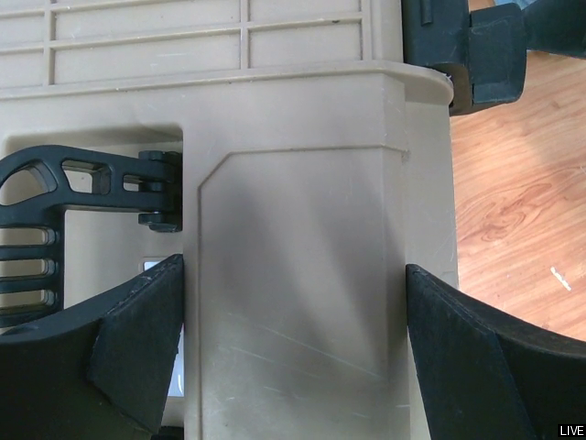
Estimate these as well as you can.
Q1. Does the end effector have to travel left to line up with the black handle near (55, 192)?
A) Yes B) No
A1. A)

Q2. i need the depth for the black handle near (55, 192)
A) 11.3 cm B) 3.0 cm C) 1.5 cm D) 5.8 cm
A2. A)

